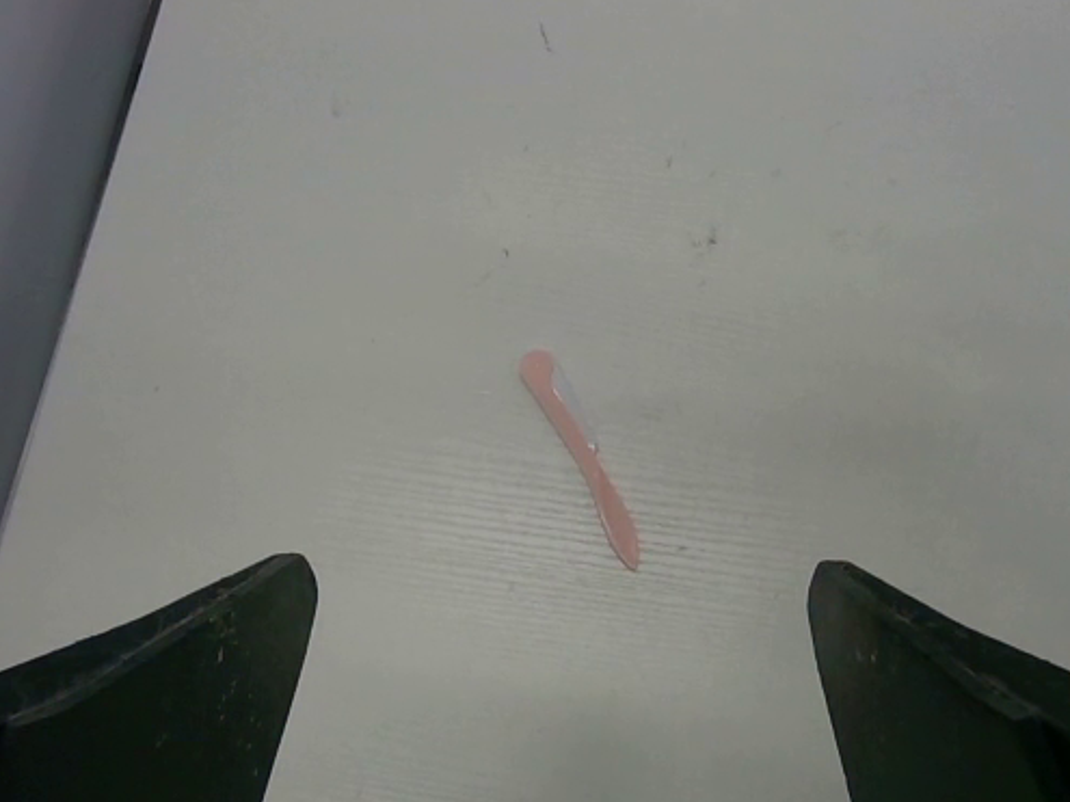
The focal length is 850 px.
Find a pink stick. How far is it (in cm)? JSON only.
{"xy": [580, 459], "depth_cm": 36.8}
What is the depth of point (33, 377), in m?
0.391
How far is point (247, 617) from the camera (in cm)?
12.2
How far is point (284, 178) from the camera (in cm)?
39.7
